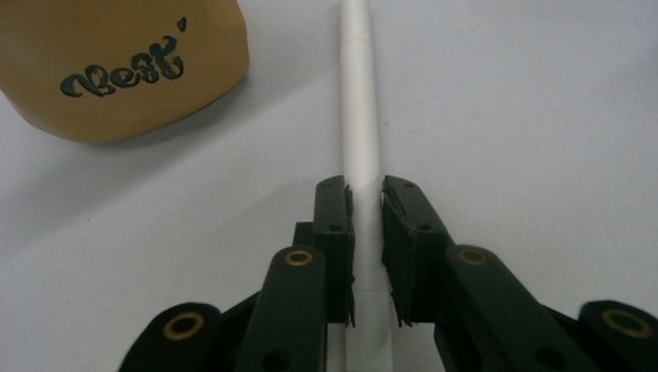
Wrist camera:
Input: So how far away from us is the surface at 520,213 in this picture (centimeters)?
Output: about 11.3 centimeters
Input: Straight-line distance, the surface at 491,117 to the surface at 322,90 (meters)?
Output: about 0.066 meters
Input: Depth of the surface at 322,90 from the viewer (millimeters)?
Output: about 132 millimeters
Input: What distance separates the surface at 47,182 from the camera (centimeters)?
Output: about 11.9 centimeters
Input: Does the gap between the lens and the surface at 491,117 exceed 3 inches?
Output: yes
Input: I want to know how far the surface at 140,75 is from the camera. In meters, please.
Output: about 0.096 meters
